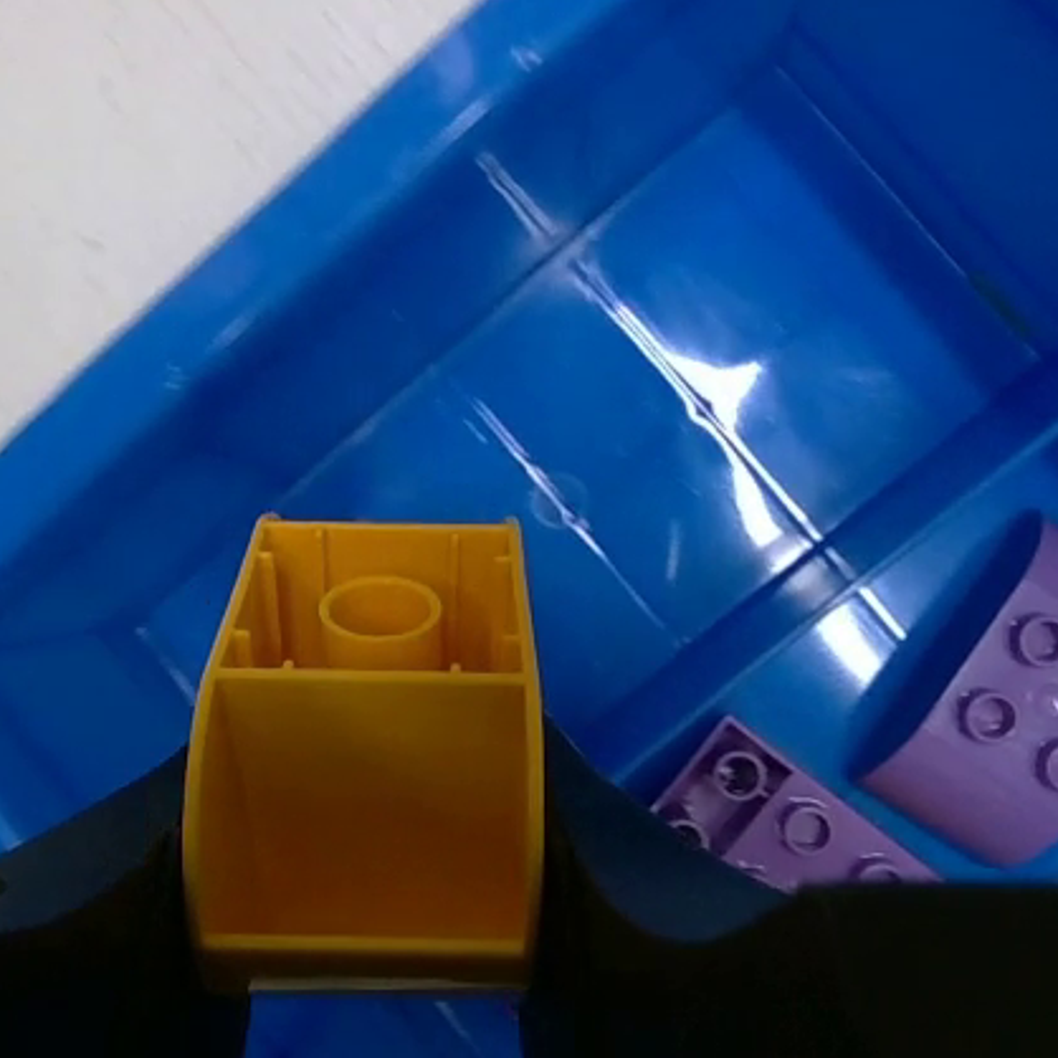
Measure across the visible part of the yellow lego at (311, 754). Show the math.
True span: about 3.3 cm
Opposite edges: (188, 754), (542, 754)
Span in pixels = 542 - 188 = 354 px
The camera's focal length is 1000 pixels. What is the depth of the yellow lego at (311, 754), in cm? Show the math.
Depth = focal length * true span / span in pixels = 1000 * 3.3 / 354 = 9.3 cm
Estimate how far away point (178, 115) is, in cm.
21.6
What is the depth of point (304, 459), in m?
0.202
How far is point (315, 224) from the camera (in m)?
0.128
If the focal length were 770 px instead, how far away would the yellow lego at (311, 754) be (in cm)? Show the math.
Depth = focal length * true span / span in pixels = 770 * 3.3 / 354 = 7.2 cm
